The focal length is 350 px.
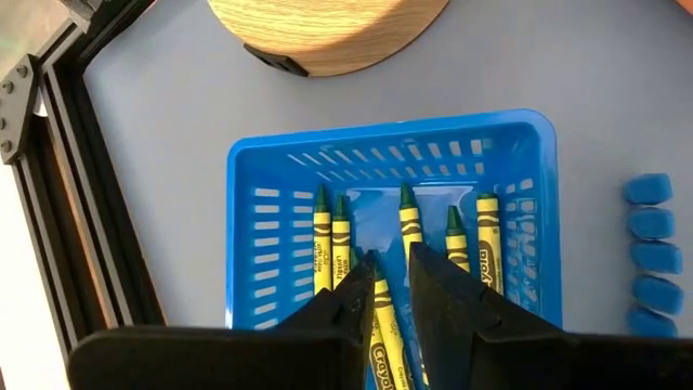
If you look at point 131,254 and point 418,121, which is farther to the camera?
point 131,254

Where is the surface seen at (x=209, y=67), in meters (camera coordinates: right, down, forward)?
(-0.088, -0.082, 0.219)

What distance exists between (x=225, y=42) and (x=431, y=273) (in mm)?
199

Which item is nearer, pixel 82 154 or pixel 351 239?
pixel 351 239

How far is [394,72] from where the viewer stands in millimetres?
173

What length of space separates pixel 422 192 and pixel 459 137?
0.052m

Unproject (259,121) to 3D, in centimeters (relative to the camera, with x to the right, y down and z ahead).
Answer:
(-5.2, -4.4, 20.3)

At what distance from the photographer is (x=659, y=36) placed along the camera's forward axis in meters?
0.134

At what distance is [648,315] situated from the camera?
4.93 inches

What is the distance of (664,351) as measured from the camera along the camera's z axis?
0.112ft

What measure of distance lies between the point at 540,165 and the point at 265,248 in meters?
0.109

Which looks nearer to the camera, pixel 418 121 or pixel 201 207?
pixel 418 121

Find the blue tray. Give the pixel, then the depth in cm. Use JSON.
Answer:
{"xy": [246, 173], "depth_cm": 14.2}

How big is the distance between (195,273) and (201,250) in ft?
0.050

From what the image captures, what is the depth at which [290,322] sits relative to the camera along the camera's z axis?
60mm

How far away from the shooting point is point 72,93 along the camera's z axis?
257 millimetres

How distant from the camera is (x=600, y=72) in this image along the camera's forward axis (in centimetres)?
14.1

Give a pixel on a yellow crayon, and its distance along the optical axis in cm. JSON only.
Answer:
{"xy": [384, 329], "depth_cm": 15.7}

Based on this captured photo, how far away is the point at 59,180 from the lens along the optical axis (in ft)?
0.869
